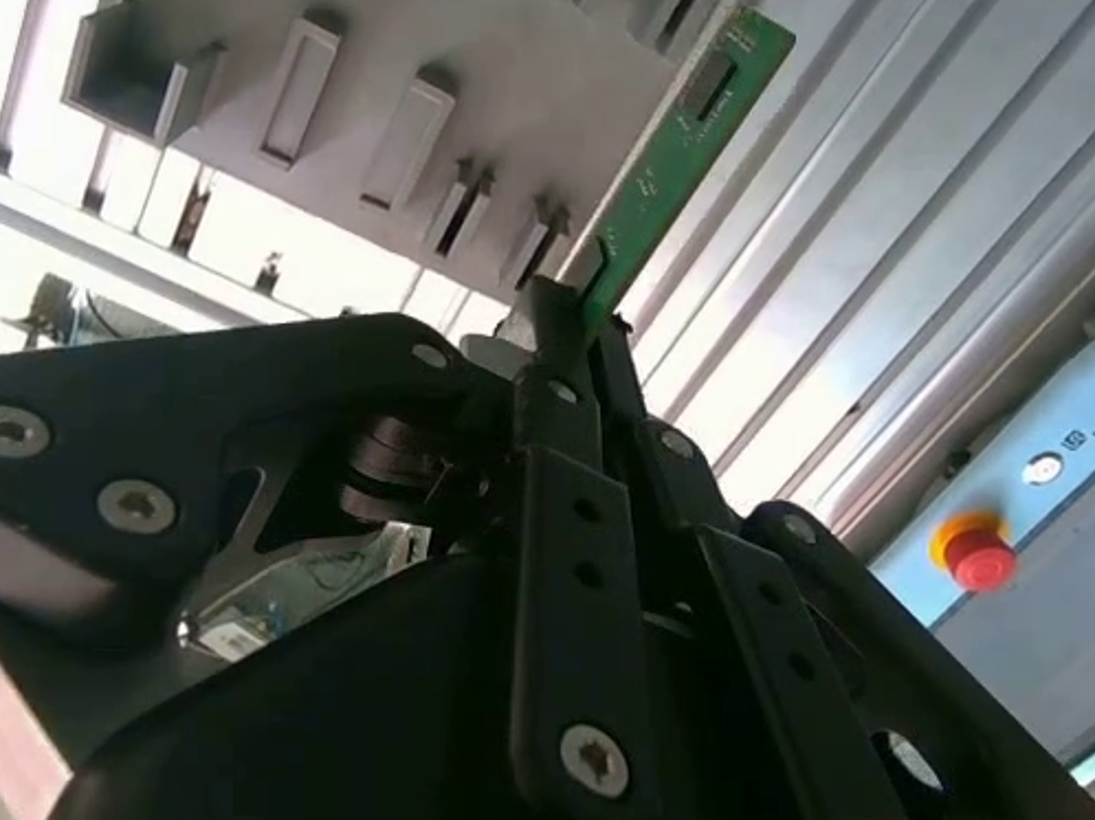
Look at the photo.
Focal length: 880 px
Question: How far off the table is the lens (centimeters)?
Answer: It's 35.7 centimeters up.

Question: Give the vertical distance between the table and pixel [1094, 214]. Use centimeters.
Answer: Its height is 0.0 centimeters.

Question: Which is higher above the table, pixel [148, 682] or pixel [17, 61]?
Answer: Pixel [148, 682] is higher.

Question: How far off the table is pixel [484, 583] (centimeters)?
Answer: Its height is 29.1 centimeters.

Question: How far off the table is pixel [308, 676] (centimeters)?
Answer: It's 30.9 centimeters up.

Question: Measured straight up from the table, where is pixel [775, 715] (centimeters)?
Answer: It's 30.4 centimeters up.

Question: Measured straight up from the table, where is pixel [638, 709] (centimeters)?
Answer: It's 30.8 centimeters up.

